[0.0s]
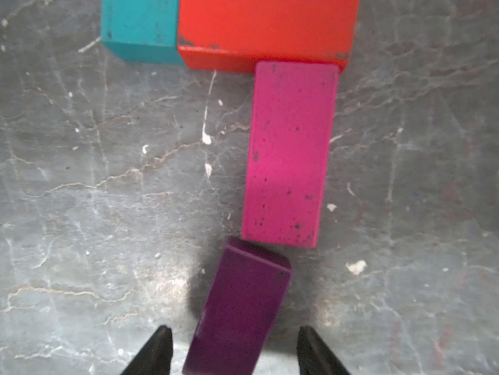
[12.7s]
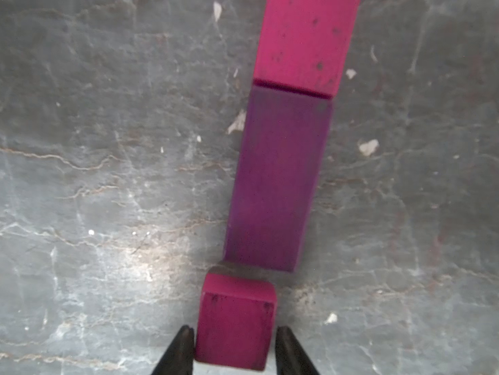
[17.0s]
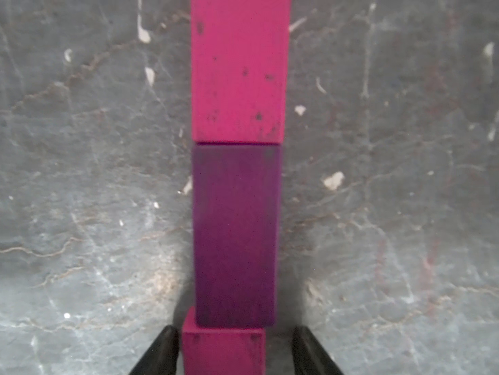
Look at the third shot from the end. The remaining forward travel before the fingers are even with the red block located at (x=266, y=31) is 2.9 centimeters.
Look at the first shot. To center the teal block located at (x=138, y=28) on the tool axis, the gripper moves 3.6 centimeters left and 10.4 centimeters up.
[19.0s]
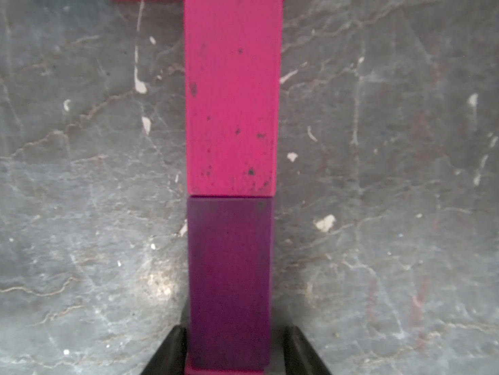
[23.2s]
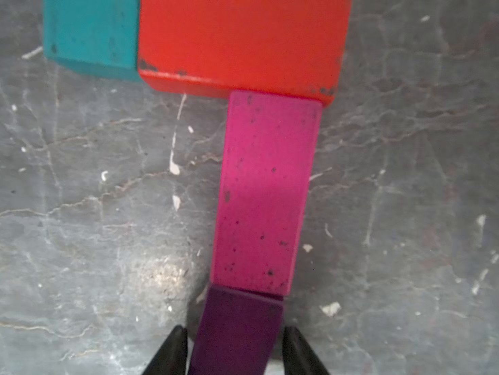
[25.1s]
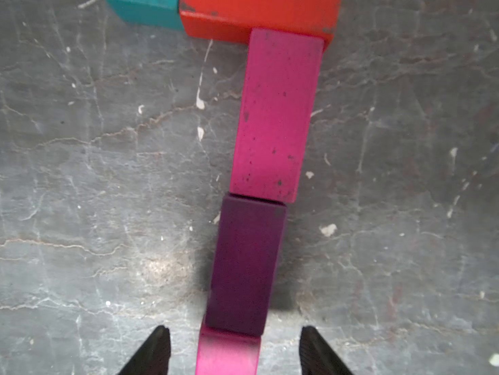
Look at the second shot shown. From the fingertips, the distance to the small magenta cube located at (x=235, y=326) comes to 1.0 centimeters.
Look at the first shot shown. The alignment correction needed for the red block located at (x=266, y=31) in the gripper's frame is 0.9 centimeters right and 10.2 centimeters up.
